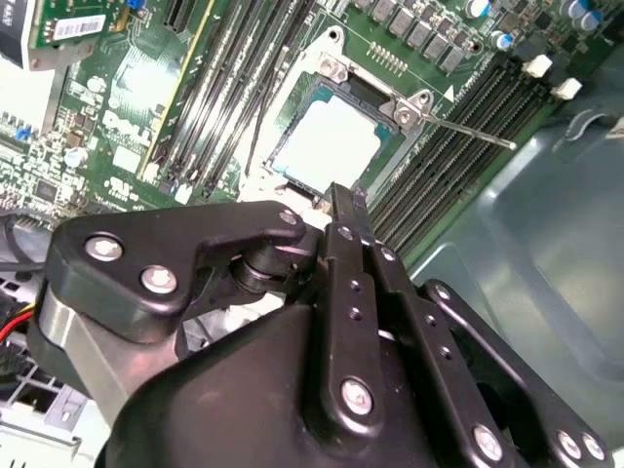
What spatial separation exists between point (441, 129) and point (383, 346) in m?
0.151

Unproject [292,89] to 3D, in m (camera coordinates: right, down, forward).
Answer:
(-0.010, -0.073, 0.197)

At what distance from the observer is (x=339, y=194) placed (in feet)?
0.504

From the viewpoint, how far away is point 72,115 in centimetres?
20.5

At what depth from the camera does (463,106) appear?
7.73 inches

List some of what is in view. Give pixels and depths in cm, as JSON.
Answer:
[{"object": "thin locking lever", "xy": [466, 130], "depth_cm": 16.0}]

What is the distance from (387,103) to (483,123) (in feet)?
0.173

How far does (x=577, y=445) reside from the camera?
0.267 feet

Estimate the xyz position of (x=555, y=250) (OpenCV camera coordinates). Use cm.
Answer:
(10.7, 0.8, 16.7)

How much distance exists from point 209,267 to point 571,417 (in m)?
0.093

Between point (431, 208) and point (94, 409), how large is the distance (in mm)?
224

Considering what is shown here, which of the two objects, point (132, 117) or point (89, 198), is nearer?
point (132, 117)

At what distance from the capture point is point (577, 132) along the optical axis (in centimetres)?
18.5

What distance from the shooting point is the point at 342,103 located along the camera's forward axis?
0.640 ft

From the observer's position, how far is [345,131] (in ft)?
0.659

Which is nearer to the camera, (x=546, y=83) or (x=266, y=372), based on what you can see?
(x=266, y=372)

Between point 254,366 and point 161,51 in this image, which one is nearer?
point 254,366

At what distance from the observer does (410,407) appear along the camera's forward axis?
0.076 metres
